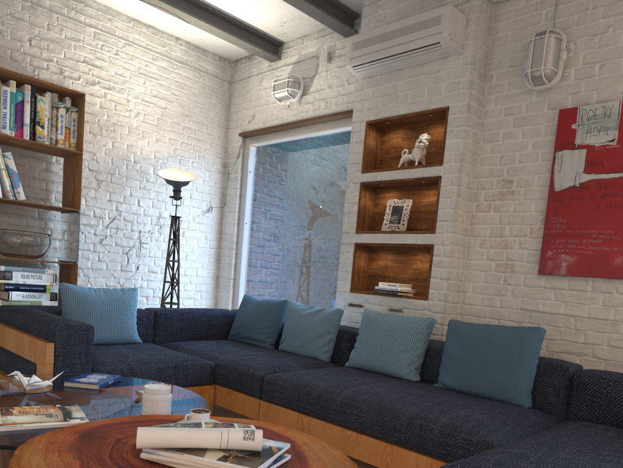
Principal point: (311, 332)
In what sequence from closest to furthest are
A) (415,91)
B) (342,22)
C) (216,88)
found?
(415,91) → (342,22) → (216,88)

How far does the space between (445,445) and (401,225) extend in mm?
1958

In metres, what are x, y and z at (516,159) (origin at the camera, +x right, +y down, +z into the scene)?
(1.27, -1.07, 3.28)

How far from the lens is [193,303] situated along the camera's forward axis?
532cm

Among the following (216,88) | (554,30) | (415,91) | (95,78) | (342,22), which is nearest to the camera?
(554,30)

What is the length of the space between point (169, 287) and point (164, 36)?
7.33ft

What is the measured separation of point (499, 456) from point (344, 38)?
370 centimetres

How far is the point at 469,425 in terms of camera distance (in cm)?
225

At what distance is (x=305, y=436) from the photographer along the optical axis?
1764 millimetres

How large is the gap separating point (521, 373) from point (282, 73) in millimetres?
3534

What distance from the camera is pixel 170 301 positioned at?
16.8ft

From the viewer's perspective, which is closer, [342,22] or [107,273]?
[342,22]

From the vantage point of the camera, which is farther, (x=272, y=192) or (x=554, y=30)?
(x=272, y=192)

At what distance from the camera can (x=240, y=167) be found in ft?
17.1

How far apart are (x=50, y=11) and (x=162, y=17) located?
0.87 metres

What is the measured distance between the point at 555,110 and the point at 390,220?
4.00 ft

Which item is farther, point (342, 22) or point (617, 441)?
point (342, 22)

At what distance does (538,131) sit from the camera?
3.19m

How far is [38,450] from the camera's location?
1.42 m

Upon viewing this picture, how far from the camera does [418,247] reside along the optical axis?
363 centimetres

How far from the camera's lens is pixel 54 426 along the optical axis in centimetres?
174

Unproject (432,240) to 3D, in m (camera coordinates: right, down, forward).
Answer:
(0.80, -0.61, 3.50)

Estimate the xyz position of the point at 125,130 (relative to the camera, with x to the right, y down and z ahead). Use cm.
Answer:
(-161, -175, 460)
